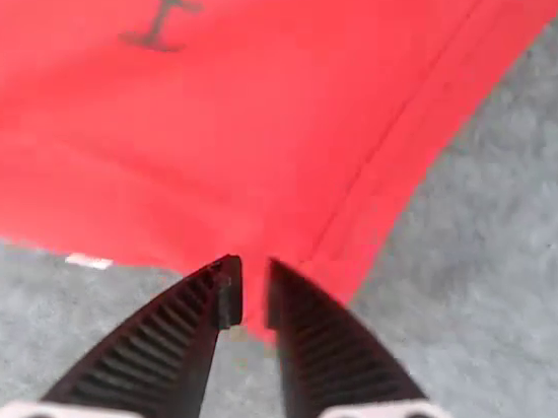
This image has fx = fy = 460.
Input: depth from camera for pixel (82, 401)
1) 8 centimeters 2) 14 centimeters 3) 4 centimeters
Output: 1)
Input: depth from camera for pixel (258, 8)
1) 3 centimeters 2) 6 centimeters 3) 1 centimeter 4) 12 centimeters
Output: 4)
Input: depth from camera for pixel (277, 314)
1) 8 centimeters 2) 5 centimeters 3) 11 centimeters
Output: 3)
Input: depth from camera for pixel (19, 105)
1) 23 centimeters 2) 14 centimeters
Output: 2)
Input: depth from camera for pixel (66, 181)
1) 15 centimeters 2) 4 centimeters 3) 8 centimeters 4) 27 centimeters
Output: 1)
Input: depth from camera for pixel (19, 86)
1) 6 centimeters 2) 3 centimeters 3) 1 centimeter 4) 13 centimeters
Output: 4)
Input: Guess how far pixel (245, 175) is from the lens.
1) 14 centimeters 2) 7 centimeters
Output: 1)
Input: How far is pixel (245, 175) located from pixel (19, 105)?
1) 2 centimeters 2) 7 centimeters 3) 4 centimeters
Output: 2)
